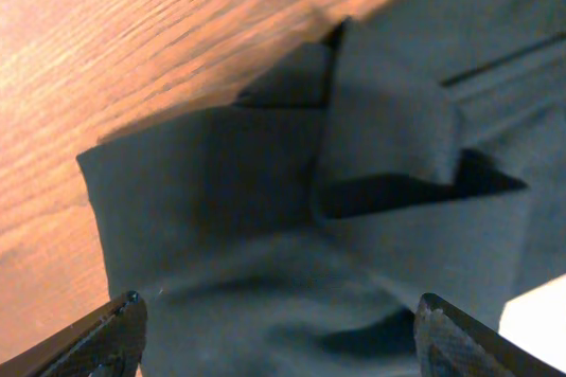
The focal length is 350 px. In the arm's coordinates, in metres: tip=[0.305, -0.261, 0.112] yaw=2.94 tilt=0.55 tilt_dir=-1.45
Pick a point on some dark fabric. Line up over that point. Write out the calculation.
Dark fabric: at (394, 177)
Going straight down, the gripper lands at: (310, 256)
Offset right in the image ≈ 0.049 m
Offset up in the image ≈ 0.048 m
Image right, in the arm's axes = (cos(yaw), sin(yaw)) = (cos(2.94), sin(2.94)) = (-0.980, 0.200)
Image up, in the arm's axes = (-sin(yaw), cos(yaw)) = (-0.200, -0.980)
Move = offset right × image right + offset up × image up = 0.049 × (-0.980, 0.200) + 0.048 × (-0.200, -0.980) = (-0.058, -0.037) m
Target = tip + move = (0.305, -0.261) + (-0.058, -0.037) = (0.247, -0.298) m
Distance to move = √((-0.058)² + (-0.037)²) = 0.069 m
Lined up before moving (within 0.02 m)? 0.069 ≥ 0.02, so no
